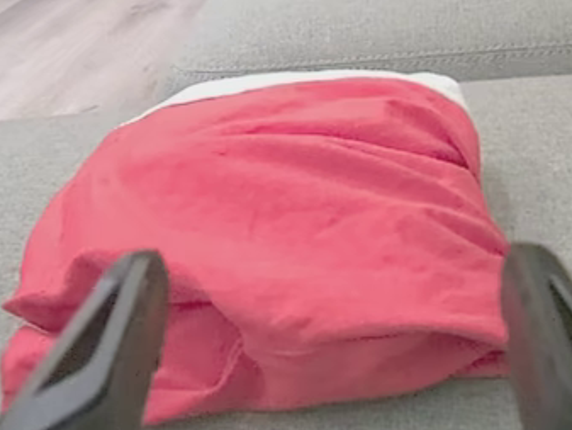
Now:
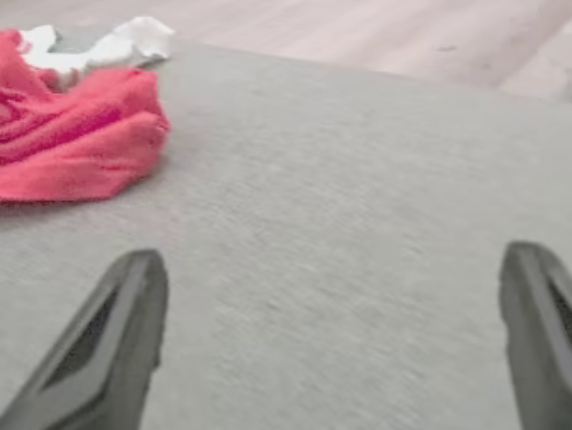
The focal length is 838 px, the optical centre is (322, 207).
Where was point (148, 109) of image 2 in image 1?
out of view
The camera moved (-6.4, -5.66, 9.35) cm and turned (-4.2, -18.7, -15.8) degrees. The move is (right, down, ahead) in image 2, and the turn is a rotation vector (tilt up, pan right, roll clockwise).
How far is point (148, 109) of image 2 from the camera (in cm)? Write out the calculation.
Same point in image 1: out of view, so can't triangulate
Depth ≈ 37.5 cm
